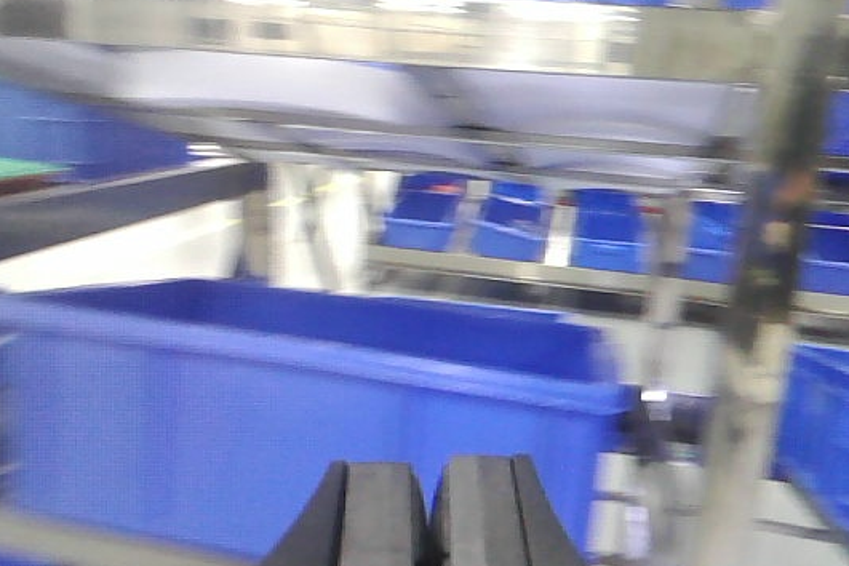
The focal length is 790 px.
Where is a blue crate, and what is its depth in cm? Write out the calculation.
Pixel: (181, 410)
Edges: (10, 392), (595, 459)
Size in pixels = √((595 - 10)² + (459 - 392)²) = 589 px
Real size ≈ 43.1 cm
Distance from the camera = focal length · real size / size in pixels = 790 · 43.1 / 589 = 57.8 cm
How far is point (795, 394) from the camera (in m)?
0.97
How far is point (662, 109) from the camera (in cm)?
53.3
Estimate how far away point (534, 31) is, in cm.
45.0
